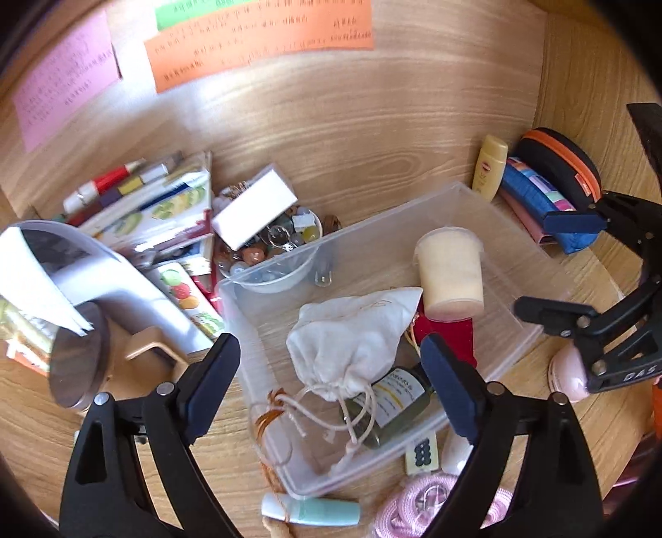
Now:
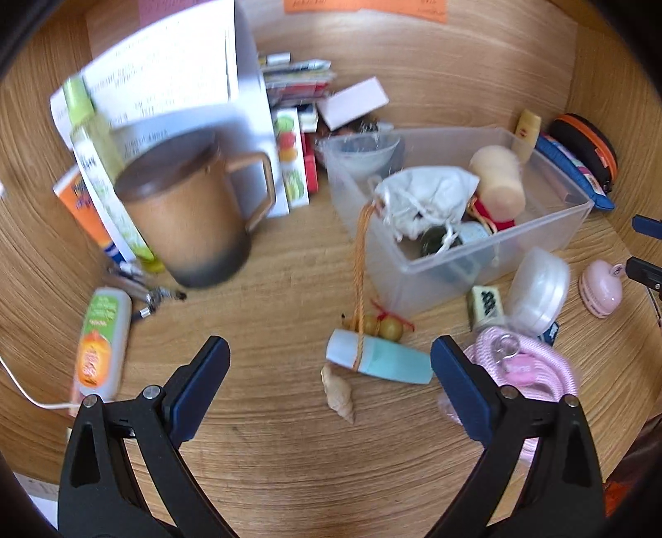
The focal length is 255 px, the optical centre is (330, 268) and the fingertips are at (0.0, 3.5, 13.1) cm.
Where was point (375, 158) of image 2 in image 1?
[291, 278]
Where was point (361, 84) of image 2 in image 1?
[258, 180]
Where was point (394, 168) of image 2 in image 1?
[322, 271]
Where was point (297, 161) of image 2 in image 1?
[201, 305]
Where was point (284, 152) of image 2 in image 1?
[184, 300]
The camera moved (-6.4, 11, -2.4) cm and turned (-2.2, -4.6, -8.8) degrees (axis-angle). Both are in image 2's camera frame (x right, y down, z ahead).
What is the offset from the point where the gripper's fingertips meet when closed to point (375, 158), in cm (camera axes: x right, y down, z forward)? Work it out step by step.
Match in image 1: (291, 278)
Lens distortion: too large to triangulate
Estimated depth ≈ 24.5 cm
Right of the camera ≈ 4.6 cm
Down from the camera ≈ -11.4 cm
From the fingertips = (right, down, depth) − fingertips = (4.6, -11.4, 24.5) − (0.0, 3.5, 13.1) = (4.6, -14.9, 11.4) cm
If I closed now, would that point be between the fingertips? no
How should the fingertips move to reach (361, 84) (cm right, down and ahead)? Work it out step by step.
Match in image 1: (258, 180)
Lens distortion: too large to triangulate
Estimated depth ≈ 21.0 cm
Right of the camera ≈ 3.1 cm
Down from the camera ≈ -18.8 cm
From the fingertips = (right, down, depth) − fingertips = (3.1, -18.8, 21.0) − (0.0, 3.5, 13.1) = (3.1, -22.3, 7.9) cm
If I closed now, would that point be between the fingertips? no
